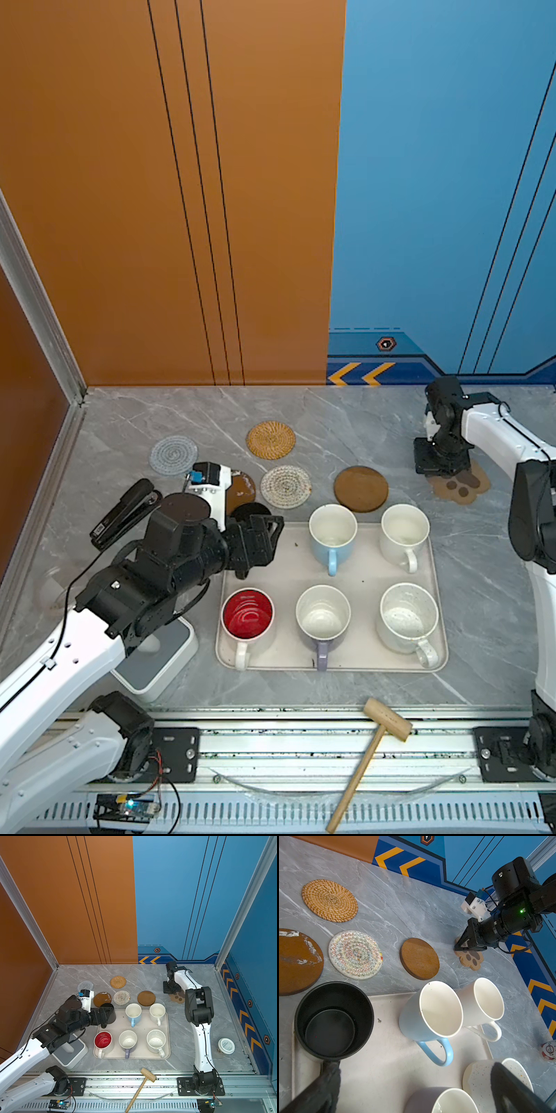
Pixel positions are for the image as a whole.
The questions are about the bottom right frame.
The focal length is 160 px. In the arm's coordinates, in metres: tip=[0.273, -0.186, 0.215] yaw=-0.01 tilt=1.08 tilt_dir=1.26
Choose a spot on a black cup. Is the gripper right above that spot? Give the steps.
Black cup: pixel (334, 1019)
Going straight down, the gripper lands at: (348, 1080)
Error right in the image ≈ -0.038 m
Error up in the image ≈ 0.079 m
Image right, in the arm's axes = (cos(yaw), sin(yaw)) = (cos(-0.01), sin(-0.01)) = (1.000, -0.010)
Image up, in the arm's axes = (-sin(yaw), cos(yaw)) = (0.010, 1.000)
Move = error right · image right + error up · image up = -0.038 · (1.000, -0.010) + 0.079 · (0.010, 1.000) = (-0.037, 0.079) m
Goal = tip + move = (0.273, -0.186) + (-0.037, 0.079) = (0.236, -0.107) m
Distance to move = √((-0.037)² + 0.079²) = 0.087 m
Lined up (within 0.02 m)? 0.087 ≥ 0.02, so no
